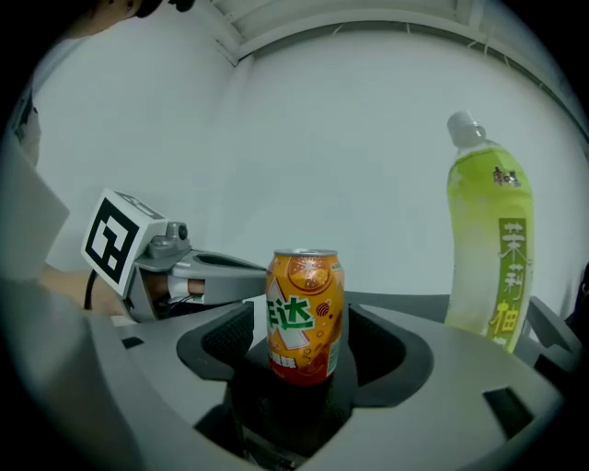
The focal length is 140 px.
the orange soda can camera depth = 3.3 inches
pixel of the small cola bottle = Can't see any small cola bottle
